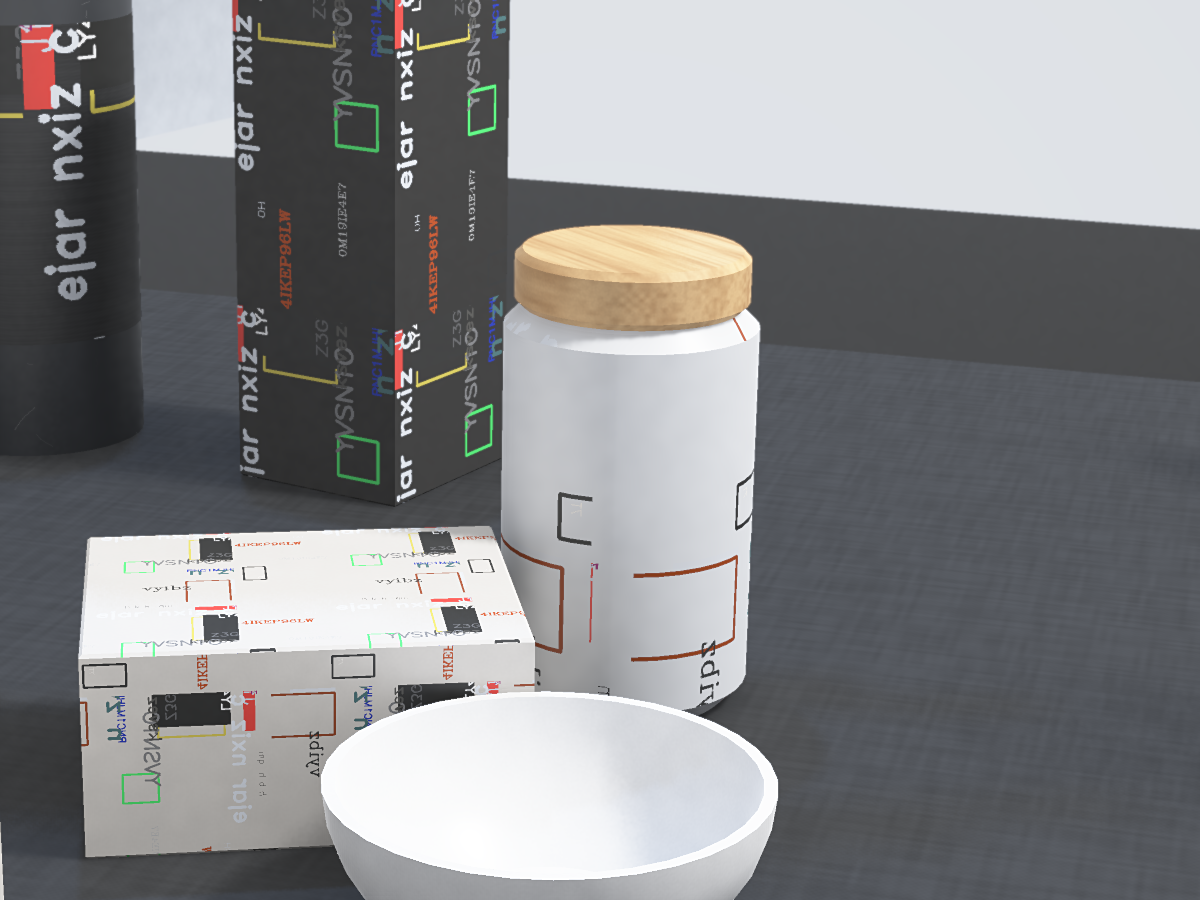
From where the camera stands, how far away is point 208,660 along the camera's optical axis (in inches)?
23.55

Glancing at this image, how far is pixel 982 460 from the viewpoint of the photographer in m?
0.932

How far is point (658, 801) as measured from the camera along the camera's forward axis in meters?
0.602

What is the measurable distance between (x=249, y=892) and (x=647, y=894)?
11.3 cm

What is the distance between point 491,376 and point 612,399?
0.249 m

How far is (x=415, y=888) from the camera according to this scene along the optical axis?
52.8 centimetres

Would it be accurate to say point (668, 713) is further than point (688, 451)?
No

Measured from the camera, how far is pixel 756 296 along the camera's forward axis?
14.398 feet

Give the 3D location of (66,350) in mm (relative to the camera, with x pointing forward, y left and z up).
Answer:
(905, 185, 35)

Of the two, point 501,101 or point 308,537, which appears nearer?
point 308,537

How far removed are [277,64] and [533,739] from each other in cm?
31.6

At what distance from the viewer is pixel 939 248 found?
15.705ft

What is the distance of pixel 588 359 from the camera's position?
65.8 centimetres

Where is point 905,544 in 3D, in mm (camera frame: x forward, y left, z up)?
(841, -99, -31)

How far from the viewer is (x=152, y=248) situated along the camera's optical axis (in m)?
4.636

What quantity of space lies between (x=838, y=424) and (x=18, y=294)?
30.2cm

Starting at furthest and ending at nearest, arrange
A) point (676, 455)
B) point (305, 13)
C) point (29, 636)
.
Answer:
1. point (305, 13)
2. point (29, 636)
3. point (676, 455)
